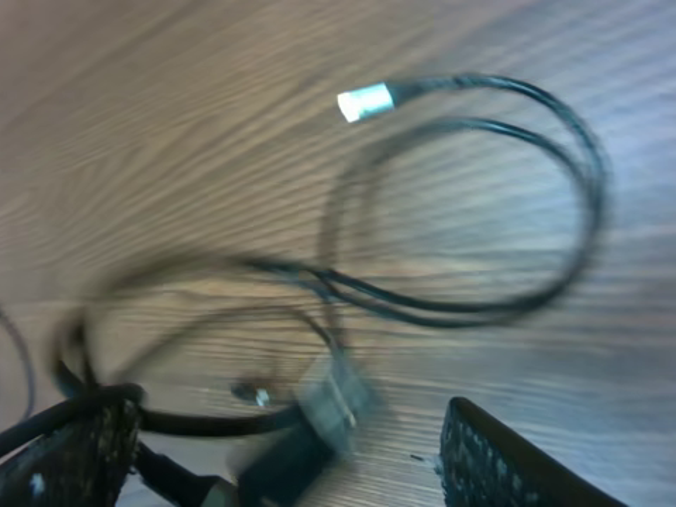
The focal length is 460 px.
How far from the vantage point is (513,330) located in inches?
9.32

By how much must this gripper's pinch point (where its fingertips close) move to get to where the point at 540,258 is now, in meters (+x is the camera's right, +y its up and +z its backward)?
(0.106, 0.032, -0.135)

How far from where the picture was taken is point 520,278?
0.768 ft

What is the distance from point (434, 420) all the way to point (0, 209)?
0.53m

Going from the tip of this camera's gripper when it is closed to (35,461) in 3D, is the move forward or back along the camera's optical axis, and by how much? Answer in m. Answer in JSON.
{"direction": "back", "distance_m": 0.033}

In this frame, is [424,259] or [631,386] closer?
[631,386]

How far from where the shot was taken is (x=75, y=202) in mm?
422

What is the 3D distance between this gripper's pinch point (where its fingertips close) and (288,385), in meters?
0.22

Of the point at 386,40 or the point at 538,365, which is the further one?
the point at 386,40

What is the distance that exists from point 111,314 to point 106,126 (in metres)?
0.17

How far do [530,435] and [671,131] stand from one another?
151 mm

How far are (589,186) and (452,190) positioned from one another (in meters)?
0.06

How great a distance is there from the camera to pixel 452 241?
0.25 m

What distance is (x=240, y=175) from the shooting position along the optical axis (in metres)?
0.32

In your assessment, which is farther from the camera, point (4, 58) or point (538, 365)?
point (4, 58)

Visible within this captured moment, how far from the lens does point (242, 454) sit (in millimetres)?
328

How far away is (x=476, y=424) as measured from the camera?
0.08 meters

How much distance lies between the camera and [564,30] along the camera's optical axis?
221 millimetres

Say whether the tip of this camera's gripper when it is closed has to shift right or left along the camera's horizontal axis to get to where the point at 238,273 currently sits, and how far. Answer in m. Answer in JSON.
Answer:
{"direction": "left", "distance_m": 0.062}

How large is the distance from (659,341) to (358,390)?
151mm

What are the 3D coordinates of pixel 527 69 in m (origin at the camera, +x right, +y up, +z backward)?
(0.091, 0.089, -0.229)

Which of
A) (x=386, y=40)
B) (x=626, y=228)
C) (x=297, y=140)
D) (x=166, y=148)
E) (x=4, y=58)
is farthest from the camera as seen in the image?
(x=4, y=58)

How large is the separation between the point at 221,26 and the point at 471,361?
279mm

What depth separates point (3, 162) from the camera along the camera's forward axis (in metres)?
0.49

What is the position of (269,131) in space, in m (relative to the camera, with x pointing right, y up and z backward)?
(-0.047, 0.082, -0.305)

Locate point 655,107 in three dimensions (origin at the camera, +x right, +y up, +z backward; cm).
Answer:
(13.4, 6.2, -20.6)

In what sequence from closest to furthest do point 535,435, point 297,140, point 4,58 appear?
point 535,435
point 297,140
point 4,58
